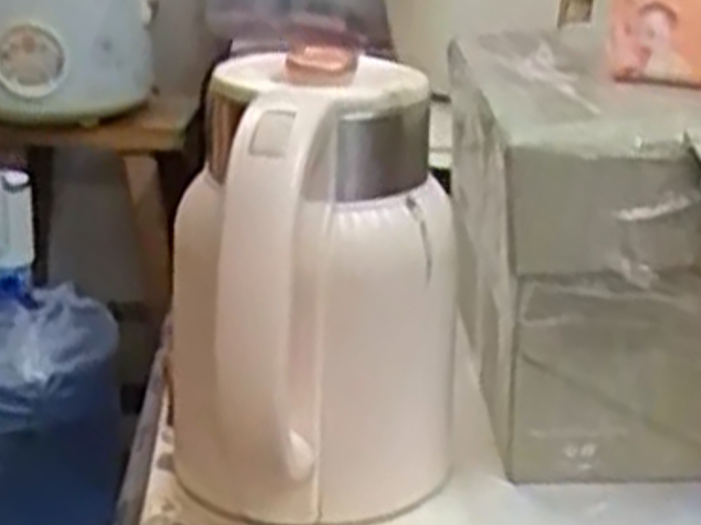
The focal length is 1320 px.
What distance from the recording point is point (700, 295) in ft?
2.207

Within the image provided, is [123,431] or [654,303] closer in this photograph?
[654,303]

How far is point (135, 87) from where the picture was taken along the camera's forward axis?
2.067 metres

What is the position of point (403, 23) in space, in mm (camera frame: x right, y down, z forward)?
(73, -331, 1831)

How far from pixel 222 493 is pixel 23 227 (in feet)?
3.851

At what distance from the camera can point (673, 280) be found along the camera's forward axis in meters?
0.663

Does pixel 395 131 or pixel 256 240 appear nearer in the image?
pixel 256 240

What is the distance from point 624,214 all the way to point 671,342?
7.0cm

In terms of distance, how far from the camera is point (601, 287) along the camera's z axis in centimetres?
67.1

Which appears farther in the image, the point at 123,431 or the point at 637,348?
the point at 123,431

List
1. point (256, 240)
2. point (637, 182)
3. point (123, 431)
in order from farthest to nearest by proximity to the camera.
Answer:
point (123, 431) > point (637, 182) > point (256, 240)

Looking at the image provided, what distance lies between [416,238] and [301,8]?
160.9cm

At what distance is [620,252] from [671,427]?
11.3 centimetres

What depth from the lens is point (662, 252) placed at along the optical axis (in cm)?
66.6

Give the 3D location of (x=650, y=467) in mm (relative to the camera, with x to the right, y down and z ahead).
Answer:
(168, 115, 728)

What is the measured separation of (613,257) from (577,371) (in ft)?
0.232

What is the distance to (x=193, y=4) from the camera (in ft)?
6.966

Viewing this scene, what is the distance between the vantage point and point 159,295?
1967mm

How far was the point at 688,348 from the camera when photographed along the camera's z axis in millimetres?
658

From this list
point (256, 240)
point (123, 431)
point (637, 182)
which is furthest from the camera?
point (123, 431)

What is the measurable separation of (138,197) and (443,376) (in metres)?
1.442

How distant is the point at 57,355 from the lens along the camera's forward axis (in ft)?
5.741

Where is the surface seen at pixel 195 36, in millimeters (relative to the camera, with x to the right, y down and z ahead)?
(-242, -355, 2106)
